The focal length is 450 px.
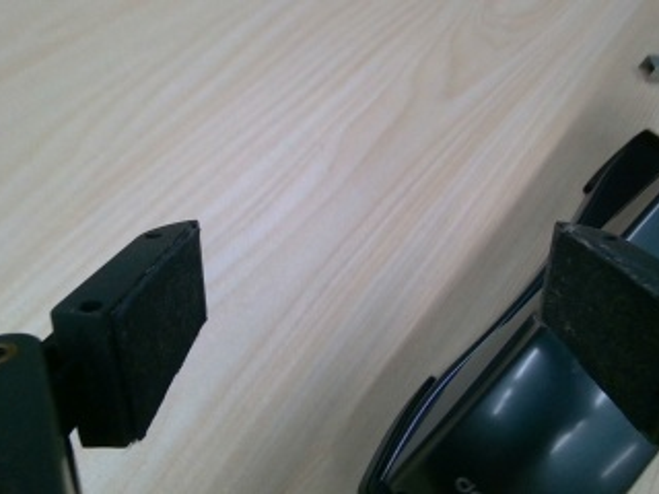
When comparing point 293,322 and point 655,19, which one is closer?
point 293,322

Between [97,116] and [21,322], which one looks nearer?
[21,322]

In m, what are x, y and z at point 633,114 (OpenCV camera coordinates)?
(0.177, -0.077, 0.252)

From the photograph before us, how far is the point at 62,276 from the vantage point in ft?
0.593

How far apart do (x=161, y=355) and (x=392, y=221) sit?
139 millimetres

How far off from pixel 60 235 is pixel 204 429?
0.332 feet

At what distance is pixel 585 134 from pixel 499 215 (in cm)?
8.2

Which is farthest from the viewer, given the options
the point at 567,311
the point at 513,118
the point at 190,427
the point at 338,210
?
the point at 513,118

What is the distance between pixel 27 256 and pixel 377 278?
0.469 ft

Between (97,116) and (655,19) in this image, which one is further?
(655,19)

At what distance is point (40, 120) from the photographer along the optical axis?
215 millimetres

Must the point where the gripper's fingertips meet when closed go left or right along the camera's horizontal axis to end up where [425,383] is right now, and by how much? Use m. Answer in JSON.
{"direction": "right", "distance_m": 0.023}

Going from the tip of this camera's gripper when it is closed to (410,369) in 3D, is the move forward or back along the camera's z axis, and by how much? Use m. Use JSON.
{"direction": "forward", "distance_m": 0.061}

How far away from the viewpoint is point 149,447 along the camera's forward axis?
15.5 centimetres

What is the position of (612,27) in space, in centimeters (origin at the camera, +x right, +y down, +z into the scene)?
(18.9, -14.6, 28.9)

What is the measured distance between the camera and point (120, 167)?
0.207 meters

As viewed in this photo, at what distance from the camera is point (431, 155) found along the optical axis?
0.225 metres

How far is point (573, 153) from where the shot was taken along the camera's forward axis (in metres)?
0.234

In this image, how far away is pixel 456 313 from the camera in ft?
0.611

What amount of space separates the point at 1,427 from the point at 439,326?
0.154m

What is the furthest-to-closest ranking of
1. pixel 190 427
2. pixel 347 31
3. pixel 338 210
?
pixel 347 31 > pixel 338 210 > pixel 190 427

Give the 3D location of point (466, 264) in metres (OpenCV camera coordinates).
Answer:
(0.061, 0.008, 0.198)

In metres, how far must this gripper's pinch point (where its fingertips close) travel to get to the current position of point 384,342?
0.073

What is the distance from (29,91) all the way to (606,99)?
1.022ft

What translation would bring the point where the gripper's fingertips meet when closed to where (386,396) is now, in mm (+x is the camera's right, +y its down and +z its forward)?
(8, 49, 55)

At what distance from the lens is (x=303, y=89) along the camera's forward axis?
0.238m

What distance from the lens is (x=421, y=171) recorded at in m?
0.220
